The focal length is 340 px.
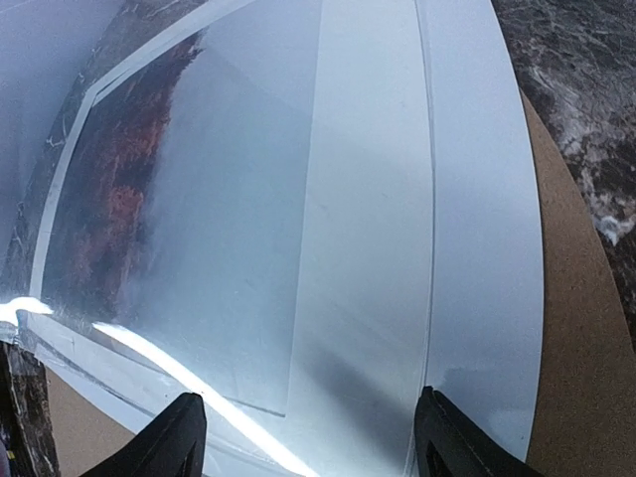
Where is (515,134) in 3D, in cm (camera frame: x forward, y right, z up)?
(9.8, 7.1, 3.6)

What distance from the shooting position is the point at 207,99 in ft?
0.614

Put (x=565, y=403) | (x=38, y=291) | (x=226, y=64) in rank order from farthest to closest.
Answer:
(x=38, y=291)
(x=226, y=64)
(x=565, y=403)

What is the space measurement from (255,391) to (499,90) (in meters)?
0.149

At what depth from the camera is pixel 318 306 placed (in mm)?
122

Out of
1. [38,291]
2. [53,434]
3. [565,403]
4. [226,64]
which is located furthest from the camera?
[38,291]

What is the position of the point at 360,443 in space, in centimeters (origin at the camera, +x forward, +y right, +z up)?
(10.3, 1.8, -7.1)

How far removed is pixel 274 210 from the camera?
14.2 centimetres

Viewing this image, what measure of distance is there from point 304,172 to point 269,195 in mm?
18

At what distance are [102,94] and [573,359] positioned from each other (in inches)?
16.93

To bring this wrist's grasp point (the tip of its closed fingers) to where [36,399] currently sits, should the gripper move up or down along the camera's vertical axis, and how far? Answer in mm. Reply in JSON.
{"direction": "down", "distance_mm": 128}

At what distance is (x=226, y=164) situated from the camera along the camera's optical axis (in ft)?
0.537

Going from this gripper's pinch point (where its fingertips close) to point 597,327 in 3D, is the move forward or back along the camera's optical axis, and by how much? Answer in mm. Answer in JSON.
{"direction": "back", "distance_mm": 19}

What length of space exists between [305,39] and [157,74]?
5.87 inches

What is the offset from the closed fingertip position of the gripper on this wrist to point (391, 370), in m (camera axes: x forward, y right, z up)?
(0.011, 0.027, 0.009)

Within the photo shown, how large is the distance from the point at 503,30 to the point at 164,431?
7.26 inches

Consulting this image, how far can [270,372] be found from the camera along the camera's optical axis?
4.97 inches

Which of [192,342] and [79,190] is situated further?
[79,190]

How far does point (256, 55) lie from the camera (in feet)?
0.574

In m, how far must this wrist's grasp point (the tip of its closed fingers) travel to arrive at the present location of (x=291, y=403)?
0.028

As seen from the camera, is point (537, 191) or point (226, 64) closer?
point (537, 191)

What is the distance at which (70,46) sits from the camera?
0.411 metres

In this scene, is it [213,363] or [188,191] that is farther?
[188,191]

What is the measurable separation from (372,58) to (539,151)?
0.267ft

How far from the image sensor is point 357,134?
0.130 m

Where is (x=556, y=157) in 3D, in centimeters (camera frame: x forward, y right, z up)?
(9.0, 8.1, 2.7)

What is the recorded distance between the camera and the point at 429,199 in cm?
11.0
